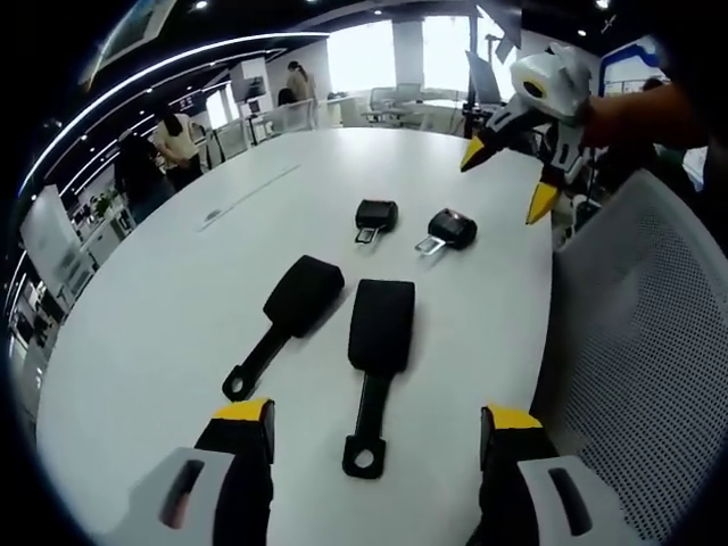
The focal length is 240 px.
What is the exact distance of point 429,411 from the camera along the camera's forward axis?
170mm

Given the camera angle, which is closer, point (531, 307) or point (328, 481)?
point (328, 481)

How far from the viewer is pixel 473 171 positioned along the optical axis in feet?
1.48

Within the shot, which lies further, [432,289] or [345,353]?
[432,289]

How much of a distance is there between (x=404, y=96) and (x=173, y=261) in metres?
3.78

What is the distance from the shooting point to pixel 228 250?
0.32 m

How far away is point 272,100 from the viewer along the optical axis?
105.98 inches

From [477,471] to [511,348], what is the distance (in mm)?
115

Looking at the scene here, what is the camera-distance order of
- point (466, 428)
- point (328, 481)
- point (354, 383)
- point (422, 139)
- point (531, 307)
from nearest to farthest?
point (328, 481), point (466, 428), point (354, 383), point (531, 307), point (422, 139)

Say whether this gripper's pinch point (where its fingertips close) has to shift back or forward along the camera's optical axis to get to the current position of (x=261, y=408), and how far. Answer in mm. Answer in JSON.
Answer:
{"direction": "back", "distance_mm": 28}

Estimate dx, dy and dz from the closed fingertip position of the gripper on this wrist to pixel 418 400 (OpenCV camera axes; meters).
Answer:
(0.029, 0.028, 0.061)

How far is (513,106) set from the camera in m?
0.19

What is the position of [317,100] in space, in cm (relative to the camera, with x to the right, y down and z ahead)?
(-98.6, -317.7, 304.5)

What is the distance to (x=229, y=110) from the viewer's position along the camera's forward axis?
2.61 m

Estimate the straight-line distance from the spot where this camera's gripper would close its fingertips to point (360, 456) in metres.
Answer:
0.07

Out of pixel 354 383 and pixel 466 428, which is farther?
pixel 354 383

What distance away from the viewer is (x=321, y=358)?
20.5cm

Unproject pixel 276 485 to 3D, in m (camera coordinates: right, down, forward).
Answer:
(-0.077, 0.150, 0.132)

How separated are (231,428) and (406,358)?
13.9 centimetres

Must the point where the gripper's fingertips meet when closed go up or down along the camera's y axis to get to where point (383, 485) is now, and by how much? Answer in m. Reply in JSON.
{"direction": "down", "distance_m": 0.082}

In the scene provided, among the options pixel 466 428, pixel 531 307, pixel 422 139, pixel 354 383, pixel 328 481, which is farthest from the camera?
pixel 422 139

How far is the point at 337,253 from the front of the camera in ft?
0.96

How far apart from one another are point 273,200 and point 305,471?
0.43 meters

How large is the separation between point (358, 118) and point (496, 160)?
148.83 inches

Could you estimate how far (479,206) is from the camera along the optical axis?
35.1 cm

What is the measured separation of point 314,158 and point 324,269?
473 mm

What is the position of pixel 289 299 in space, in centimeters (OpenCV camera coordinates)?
(-8.0, 0.8, 21.2)
